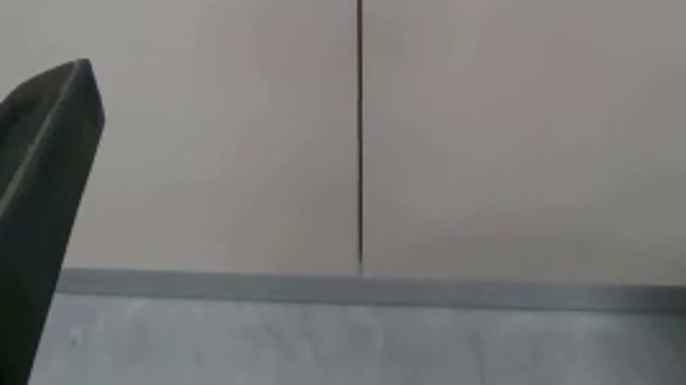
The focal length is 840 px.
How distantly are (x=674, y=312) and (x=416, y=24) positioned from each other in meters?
0.481

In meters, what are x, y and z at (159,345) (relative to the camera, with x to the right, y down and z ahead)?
(-0.191, 0.158, 0.857)

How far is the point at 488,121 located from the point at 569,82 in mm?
69

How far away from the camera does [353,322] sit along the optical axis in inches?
34.42

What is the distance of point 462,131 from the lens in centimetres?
64.2

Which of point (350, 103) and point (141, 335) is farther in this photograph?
point (141, 335)

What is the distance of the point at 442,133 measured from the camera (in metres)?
0.645

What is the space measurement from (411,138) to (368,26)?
11.2cm

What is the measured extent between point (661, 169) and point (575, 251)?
4.61 inches

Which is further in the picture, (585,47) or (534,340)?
(534,340)

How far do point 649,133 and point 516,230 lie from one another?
0.148 metres

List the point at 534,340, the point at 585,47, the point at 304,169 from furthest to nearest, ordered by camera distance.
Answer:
the point at 534,340
the point at 304,169
the point at 585,47

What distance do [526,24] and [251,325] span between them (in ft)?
1.507

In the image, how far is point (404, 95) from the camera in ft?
2.034

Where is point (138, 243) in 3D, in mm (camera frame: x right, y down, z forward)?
(-189, 47, 757)

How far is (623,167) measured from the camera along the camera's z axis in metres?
0.657

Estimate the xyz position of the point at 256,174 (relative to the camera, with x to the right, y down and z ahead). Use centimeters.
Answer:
(-7.4, -1.4, 68.8)

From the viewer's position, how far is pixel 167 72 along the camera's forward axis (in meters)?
0.615

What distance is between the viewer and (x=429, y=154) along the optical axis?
66.1cm

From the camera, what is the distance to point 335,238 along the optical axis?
74.1cm

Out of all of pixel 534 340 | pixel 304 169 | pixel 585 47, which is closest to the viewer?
pixel 585 47

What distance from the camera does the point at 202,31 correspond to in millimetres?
587
